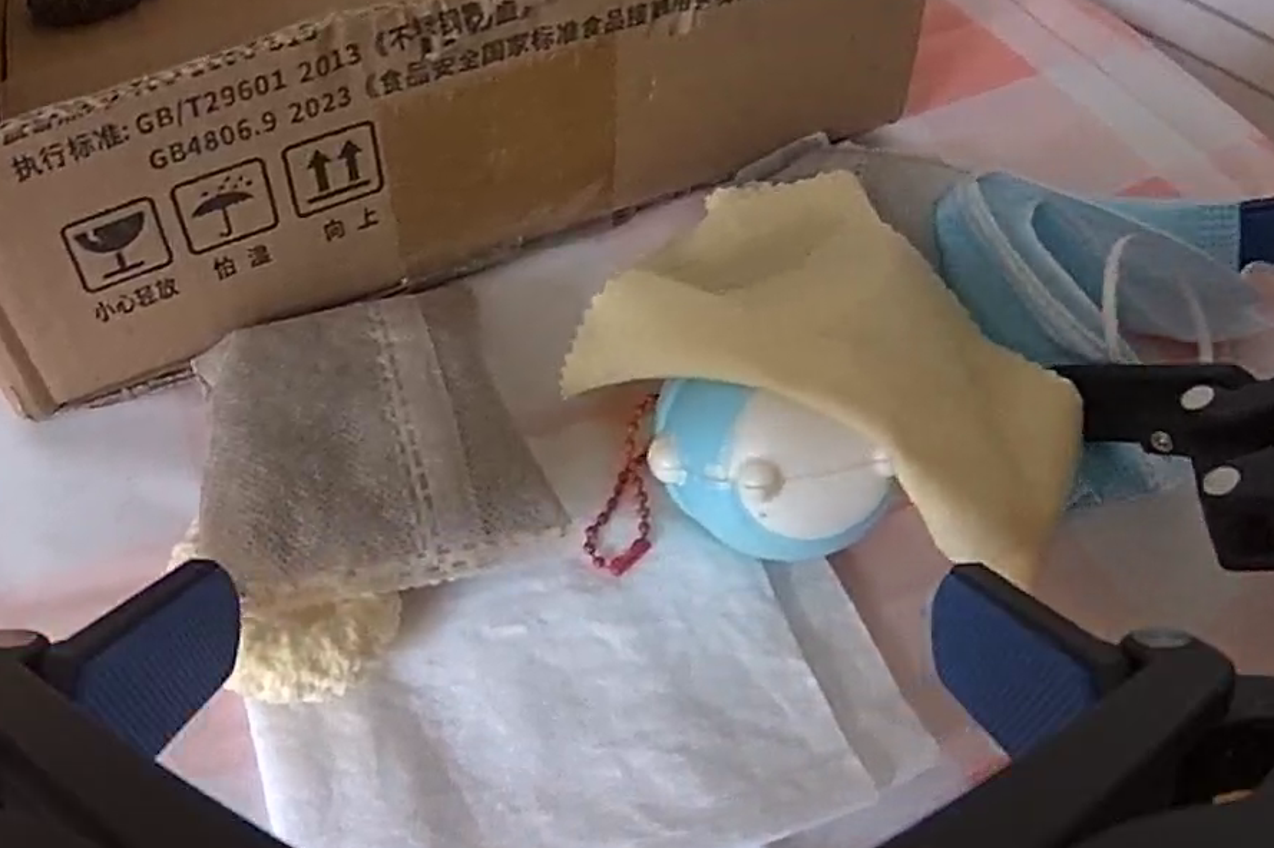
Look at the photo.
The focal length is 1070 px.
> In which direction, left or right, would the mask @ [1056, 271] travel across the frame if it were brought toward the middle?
left
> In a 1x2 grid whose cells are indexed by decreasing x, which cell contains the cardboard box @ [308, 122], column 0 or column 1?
column 1
